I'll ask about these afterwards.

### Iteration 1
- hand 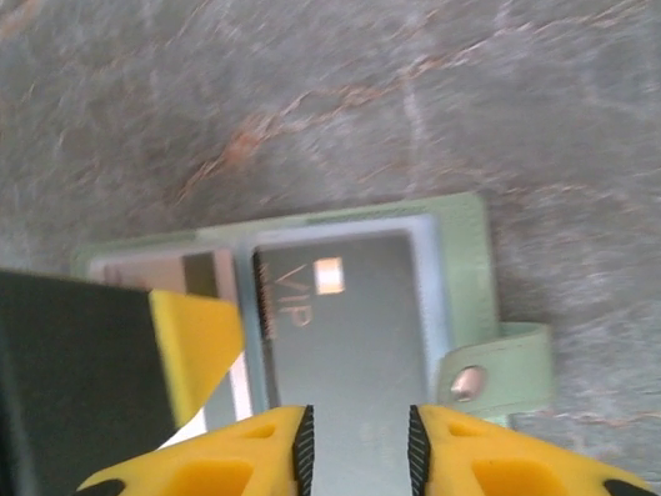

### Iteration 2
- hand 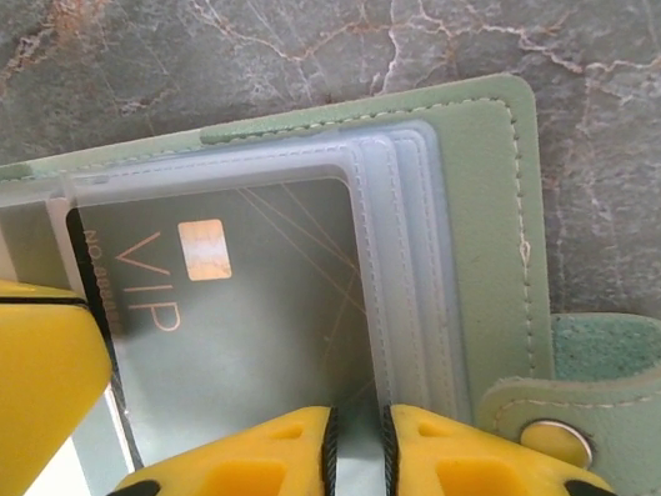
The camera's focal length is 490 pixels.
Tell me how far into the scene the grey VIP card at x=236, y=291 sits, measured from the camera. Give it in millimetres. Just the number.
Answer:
91
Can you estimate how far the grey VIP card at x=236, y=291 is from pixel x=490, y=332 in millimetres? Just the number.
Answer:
46
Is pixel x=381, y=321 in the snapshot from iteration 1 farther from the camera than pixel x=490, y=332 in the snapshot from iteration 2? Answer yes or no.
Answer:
Yes.
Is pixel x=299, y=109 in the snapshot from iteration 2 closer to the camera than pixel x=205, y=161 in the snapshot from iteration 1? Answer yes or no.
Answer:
Yes.
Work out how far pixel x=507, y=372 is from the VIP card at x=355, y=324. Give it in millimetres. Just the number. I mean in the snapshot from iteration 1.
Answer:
53
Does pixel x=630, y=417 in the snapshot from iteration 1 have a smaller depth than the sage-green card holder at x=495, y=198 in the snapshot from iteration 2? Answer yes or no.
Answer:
No.
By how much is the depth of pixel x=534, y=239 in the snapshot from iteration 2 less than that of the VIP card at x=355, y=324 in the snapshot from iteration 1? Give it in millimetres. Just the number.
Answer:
88
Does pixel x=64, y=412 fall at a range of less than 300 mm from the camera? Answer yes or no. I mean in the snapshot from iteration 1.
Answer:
Yes.
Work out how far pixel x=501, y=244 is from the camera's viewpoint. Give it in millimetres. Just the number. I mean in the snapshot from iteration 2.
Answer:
80
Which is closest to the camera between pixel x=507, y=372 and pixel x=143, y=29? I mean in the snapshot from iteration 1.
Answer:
pixel x=507, y=372
